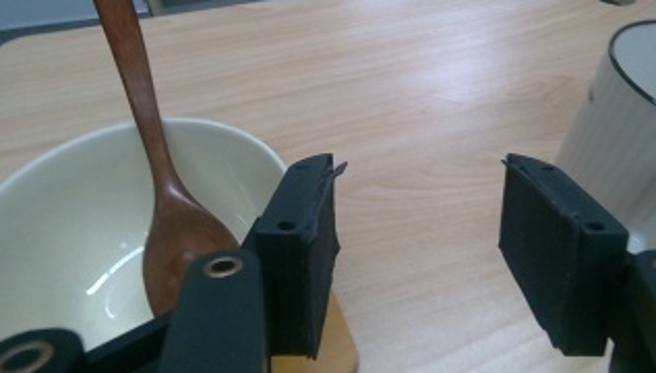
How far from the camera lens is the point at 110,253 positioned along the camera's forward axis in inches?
8.69

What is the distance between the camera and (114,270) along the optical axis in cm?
22.0

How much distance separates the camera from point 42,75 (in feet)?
1.13

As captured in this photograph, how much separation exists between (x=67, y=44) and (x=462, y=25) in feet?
1.07

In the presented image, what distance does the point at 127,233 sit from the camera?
22.5 cm

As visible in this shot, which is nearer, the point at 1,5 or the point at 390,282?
the point at 390,282

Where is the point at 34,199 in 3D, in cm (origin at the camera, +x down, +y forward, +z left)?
(0.5, 19.4, 11.8)

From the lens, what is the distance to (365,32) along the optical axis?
376 mm

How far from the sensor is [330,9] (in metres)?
0.40

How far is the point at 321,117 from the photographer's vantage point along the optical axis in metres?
0.31

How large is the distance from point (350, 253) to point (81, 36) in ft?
0.98

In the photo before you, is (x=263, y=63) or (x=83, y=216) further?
(x=263, y=63)

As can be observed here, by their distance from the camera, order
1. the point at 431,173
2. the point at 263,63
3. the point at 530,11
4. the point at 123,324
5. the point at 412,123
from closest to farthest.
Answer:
the point at 123,324 → the point at 431,173 → the point at 412,123 → the point at 263,63 → the point at 530,11

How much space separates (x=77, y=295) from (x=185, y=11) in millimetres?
1510

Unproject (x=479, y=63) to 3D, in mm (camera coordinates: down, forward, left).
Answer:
(-99, 345, -121)

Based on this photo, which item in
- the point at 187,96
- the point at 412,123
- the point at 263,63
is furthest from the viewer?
the point at 263,63

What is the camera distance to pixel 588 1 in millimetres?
407

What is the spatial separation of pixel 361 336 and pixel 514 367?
0.232 feet

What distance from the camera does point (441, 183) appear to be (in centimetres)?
26.8

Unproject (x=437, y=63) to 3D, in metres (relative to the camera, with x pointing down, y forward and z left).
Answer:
(-0.098, 0.346, -0.087)

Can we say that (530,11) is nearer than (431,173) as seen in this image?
No

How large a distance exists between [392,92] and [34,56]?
0.28m
